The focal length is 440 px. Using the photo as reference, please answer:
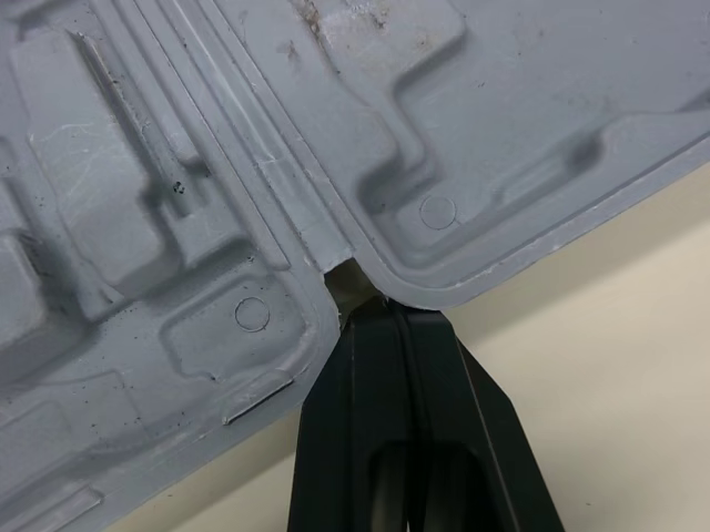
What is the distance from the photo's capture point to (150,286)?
9.8 centimetres

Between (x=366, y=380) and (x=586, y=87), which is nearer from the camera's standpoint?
(x=366, y=380)

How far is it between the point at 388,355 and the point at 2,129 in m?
0.11

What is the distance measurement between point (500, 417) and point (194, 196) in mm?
77

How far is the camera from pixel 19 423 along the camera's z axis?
0.327ft

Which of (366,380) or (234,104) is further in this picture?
(234,104)

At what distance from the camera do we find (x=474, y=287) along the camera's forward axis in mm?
87

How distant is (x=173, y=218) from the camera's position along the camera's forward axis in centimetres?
9.7

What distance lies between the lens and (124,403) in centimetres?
9.9

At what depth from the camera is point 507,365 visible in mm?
104

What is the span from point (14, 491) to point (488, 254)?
0.384 feet

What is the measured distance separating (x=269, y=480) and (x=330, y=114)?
3.35 inches

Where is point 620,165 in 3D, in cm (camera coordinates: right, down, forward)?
(5.4, -2.2, 8.8)

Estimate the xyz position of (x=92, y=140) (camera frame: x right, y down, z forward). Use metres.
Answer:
(-0.060, -0.029, 0.097)

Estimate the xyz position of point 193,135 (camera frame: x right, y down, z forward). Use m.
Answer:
(-0.036, -0.030, 0.095)

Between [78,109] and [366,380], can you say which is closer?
[366,380]

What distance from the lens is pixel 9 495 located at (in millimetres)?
96

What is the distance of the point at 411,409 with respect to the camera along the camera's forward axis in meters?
0.06

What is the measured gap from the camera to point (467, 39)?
101 millimetres

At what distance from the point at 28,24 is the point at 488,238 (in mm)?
127

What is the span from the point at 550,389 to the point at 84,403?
11.0 cm
